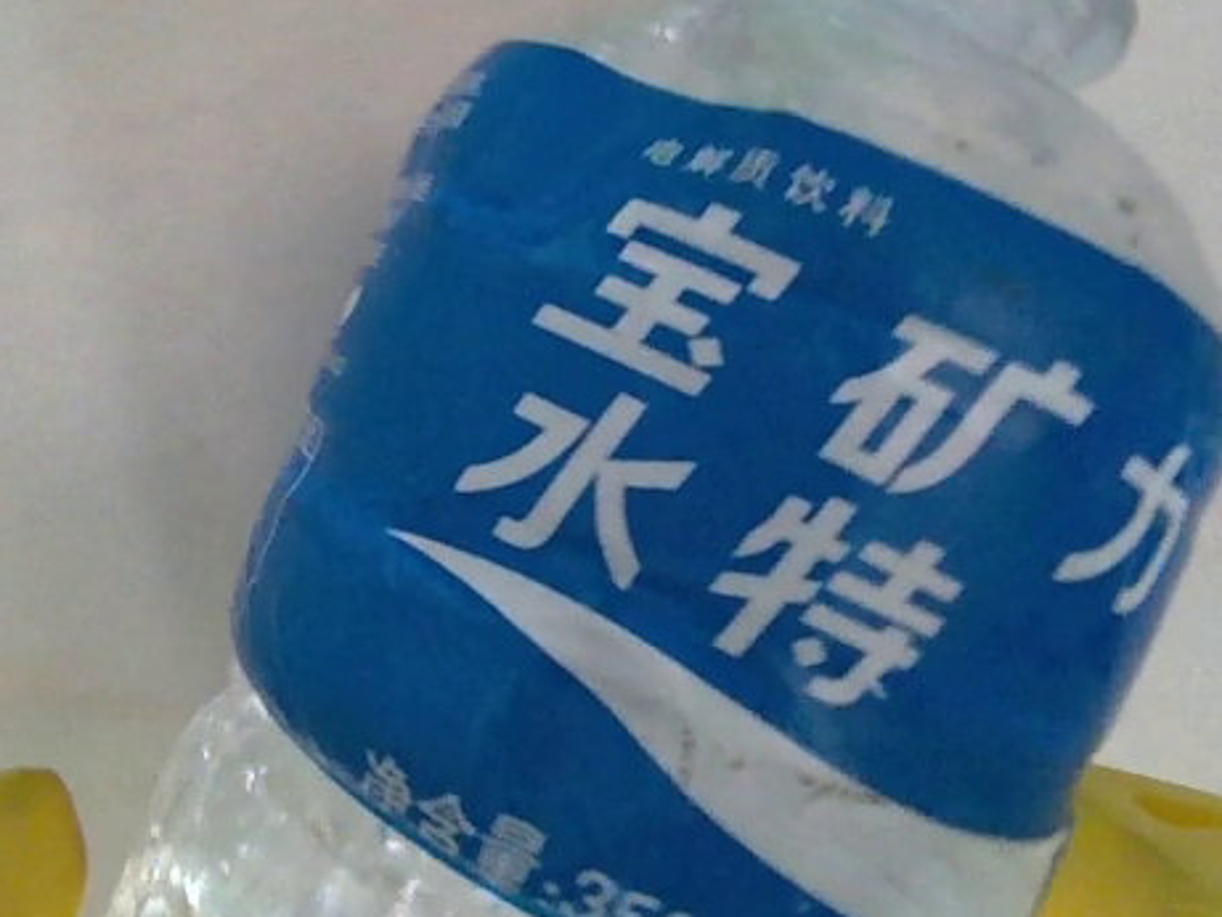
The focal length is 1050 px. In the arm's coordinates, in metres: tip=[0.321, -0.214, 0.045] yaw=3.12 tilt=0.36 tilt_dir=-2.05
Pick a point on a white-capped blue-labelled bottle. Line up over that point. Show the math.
White-capped blue-labelled bottle: at (724, 534)
Where the gripper would land: (541, 820)
Offset right in the image ≈ 0.005 m
Offset up in the image ≈ 0.033 m
Image right, in the arm's axes = (cos(yaw), sin(yaw)) = (cos(3.12), sin(3.12)) = (-1.000, 0.022)
Image up, in the arm's axes = (-sin(yaw), cos(yaw)) = (-0.022, -1.000)
Move = offset right · image right + offset up · image up = 0.005 · (-1.000, 0.022) + 0.033 · (-0.022, -1.000) = (-0.006, -0.033) m
Goal = tip + move = (0.321, -0.214) + (-0.006, -0.033) = (0.315, -0.247) m
Distance to move = √((-0.006)² + (-0.033)²) = 0.034 m
Lined up already (within 0.02 m)? 0.034 ≥ 0.02, so no
